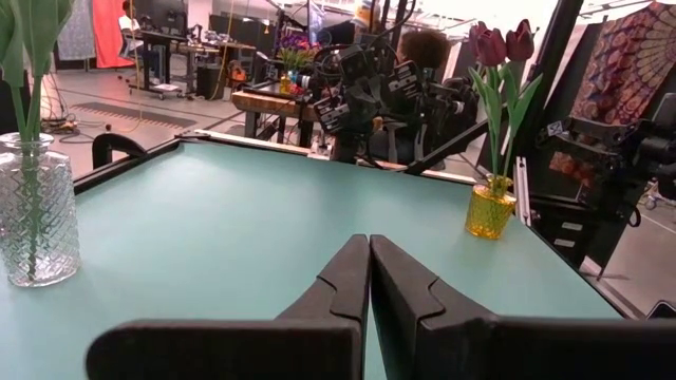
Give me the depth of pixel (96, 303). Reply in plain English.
In camera coordinates, pixel (96, 303) has a depth of 12.1 inches.
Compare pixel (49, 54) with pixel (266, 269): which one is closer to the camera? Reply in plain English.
Of pixel (49, 54) and pixel (266, 269), the camera is closer to pixel (49, 54).
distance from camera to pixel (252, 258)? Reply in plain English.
Pixel (252, 258) is at a depth of 16.1 inches.
